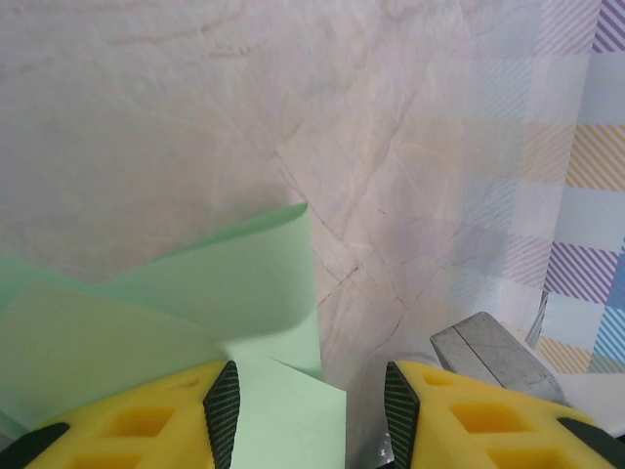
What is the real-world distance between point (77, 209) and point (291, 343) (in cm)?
6.5

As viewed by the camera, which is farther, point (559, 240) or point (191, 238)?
point (559, 240)

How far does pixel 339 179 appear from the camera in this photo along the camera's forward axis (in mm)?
117

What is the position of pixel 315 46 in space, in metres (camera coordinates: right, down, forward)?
(0.002, -0.048, 0.097)

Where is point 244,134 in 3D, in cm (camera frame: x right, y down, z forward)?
(-1.4, -2.3, 8.6)

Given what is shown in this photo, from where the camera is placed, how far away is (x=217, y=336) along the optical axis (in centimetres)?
8.5

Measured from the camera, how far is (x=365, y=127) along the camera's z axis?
0.122m

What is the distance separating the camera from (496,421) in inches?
2.72

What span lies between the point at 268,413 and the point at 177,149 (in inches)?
2.94

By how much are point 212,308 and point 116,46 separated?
5.2 cm

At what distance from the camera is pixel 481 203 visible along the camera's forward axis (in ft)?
0.772

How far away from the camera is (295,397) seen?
0.114 meters

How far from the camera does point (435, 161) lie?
168 mm

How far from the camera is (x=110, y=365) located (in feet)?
0.228

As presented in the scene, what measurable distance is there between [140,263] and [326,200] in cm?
5.8

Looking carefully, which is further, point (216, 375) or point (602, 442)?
point (216, 375)

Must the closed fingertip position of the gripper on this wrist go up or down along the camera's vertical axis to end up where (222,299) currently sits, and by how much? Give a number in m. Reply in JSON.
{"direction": "up", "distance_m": 0.021}

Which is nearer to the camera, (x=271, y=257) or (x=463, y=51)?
(x=271, y=257)

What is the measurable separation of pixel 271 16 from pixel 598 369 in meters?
0.751

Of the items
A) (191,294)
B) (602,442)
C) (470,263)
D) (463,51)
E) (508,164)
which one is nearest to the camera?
(602,442)

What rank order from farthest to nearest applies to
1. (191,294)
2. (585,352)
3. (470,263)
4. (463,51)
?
(585,352) → (470,263) → (463,51) → (191,294)

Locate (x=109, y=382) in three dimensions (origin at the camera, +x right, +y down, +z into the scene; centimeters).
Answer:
(-3.6, 2.7, 7.0)

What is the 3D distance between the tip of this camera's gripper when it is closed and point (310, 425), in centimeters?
4.0

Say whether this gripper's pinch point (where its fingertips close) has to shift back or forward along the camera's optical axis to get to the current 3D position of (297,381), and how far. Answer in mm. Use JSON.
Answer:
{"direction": "forward", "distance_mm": 20}

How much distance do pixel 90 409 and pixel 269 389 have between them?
47 mm

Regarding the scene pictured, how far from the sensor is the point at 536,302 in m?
0.528

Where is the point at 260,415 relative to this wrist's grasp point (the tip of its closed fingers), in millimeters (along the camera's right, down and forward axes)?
(-14, 14, 12)
